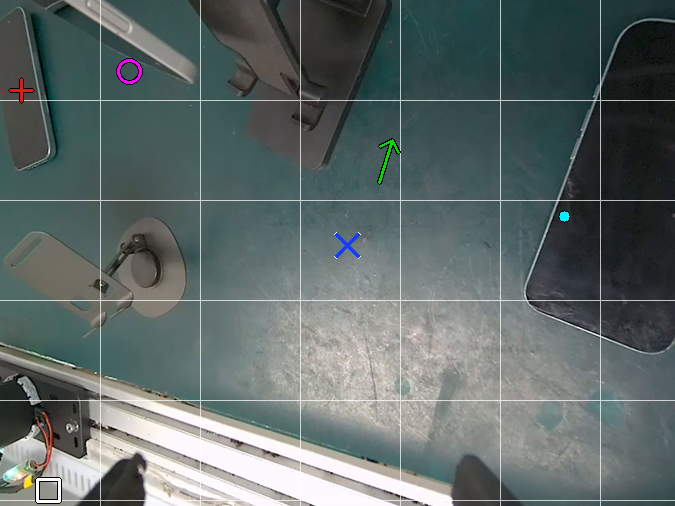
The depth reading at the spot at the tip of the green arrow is 0.281 metres.
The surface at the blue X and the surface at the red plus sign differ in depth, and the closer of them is the surface at the blue X.
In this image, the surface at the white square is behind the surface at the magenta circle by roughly 0.117 metres.
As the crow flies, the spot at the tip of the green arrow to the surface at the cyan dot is 0.106 metres.
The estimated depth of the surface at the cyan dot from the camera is 0.244 metres.
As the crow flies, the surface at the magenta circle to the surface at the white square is 0.455 metres.
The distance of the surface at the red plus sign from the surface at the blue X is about 0.390 metres.
